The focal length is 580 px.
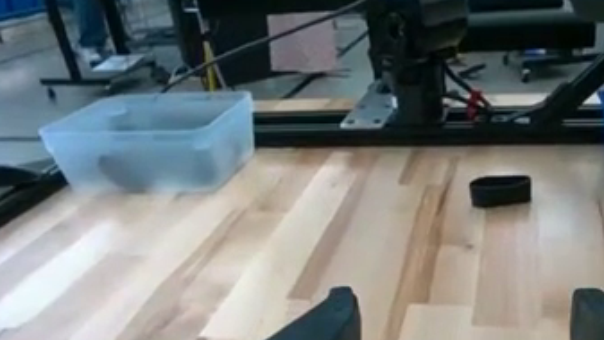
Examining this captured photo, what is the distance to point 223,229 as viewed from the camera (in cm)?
51.6

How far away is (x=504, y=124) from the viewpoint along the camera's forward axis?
586 millimetres

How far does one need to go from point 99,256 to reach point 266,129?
251mm

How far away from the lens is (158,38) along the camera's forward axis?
5024 millimetres

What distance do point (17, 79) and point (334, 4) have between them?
461.5 centimetres

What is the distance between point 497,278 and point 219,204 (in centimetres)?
28.3

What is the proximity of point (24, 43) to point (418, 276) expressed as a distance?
623.6 centimetres

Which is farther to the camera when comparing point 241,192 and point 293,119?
point 293,119

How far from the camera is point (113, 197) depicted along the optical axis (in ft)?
2.035

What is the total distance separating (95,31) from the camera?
450.9 centimetres

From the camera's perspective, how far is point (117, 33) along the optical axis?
174.84 inches

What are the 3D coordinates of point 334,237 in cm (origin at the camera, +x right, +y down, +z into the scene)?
(2.7, 5.5, 47.3)

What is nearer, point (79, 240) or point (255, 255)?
point (255, 255)

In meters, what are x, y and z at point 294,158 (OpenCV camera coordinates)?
(-0.005, -0.012, 0.645)

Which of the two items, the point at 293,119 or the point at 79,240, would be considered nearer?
the point at 79,240

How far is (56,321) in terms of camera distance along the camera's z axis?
43.2cm

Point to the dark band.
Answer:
(500, 190)

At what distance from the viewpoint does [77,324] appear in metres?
0.425
